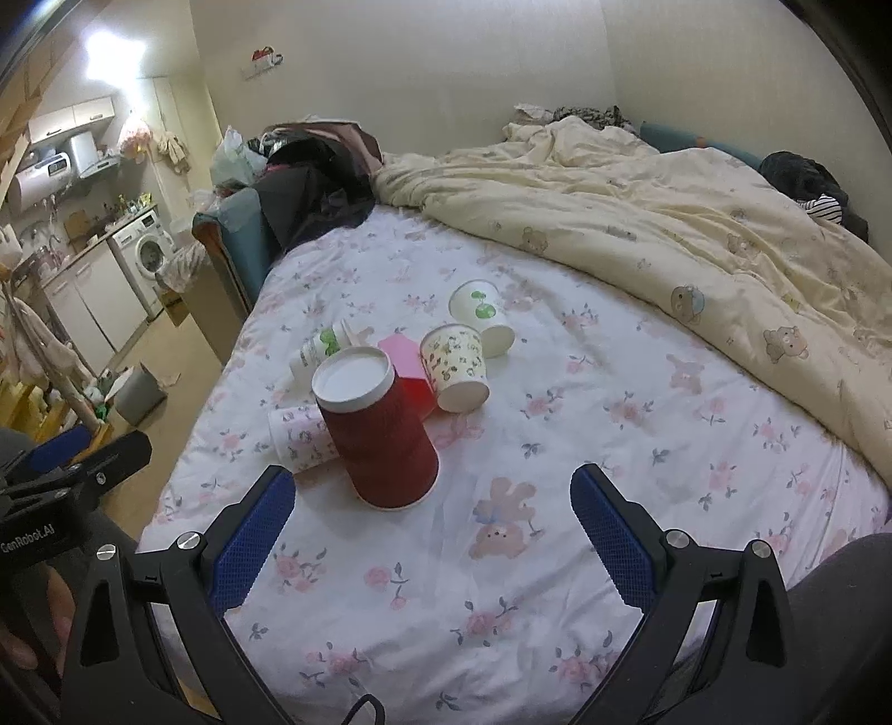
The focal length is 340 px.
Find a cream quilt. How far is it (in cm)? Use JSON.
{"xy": [692, 232], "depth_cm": 45.3}
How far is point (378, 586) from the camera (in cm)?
22.8
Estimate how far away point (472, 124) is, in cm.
133.0
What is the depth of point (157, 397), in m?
1.232
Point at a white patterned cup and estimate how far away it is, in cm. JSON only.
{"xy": [453, 361], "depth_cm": 32.9}
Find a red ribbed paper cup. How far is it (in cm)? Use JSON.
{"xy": [385, 449], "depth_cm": 24.4}
